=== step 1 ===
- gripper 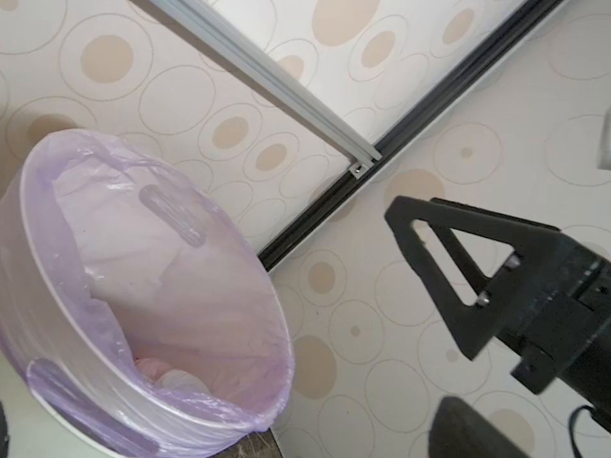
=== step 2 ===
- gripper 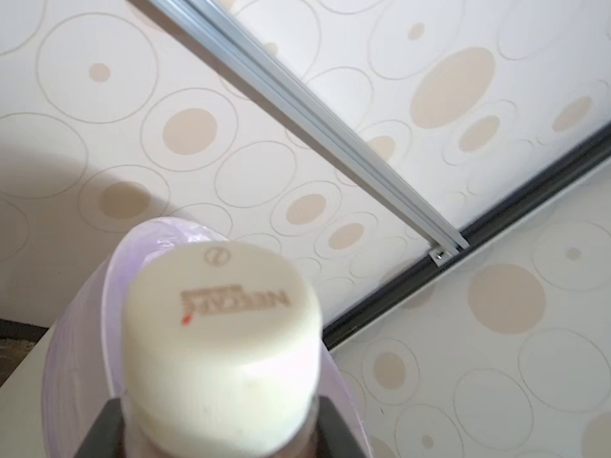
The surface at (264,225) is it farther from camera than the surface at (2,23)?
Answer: yes
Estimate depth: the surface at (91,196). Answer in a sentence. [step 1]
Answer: That's 15.6 in.
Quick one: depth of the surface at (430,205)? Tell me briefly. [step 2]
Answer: Around 26.9 in.
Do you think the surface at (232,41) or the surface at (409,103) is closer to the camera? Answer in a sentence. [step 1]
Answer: That would be the surface at (232,41).
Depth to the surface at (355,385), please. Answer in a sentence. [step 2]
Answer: It's about 34.1 in away.
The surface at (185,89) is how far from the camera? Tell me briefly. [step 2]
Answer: 15.3 in.
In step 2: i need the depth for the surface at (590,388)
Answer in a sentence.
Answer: Its depth is about 27.7 in.
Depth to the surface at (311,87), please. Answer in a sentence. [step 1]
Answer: The camera is 25.1 in from the surface at (311,87).
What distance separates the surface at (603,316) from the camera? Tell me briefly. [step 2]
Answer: Maybe 28.2 in.
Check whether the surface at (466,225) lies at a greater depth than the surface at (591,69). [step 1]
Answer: no
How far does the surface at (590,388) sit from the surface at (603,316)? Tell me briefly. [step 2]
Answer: About 3.7 in.
